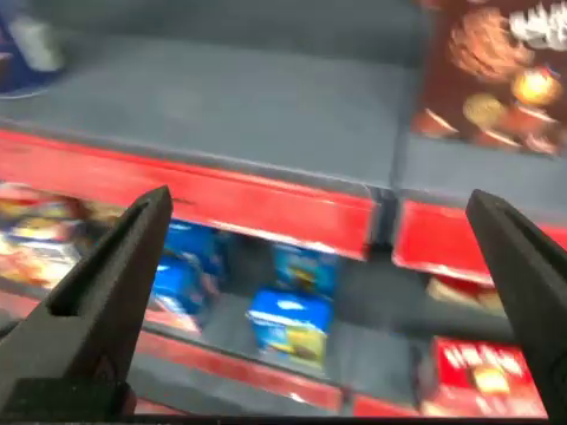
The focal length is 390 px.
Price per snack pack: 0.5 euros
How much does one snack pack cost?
One snack pack costs 0.5 euros.
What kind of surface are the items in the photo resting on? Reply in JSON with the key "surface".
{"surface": "dark grey shelves"}
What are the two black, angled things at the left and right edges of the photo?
The gripper's fingers
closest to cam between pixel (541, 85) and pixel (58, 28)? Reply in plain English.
Should be pixel (541, 85).
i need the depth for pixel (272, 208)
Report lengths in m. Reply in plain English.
I'd estimate 0.256 m.
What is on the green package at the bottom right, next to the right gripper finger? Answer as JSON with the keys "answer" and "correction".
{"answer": null, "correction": "The package at the bottom right is red, not green."}
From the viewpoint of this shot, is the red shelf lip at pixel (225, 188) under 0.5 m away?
yep
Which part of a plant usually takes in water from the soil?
The roots
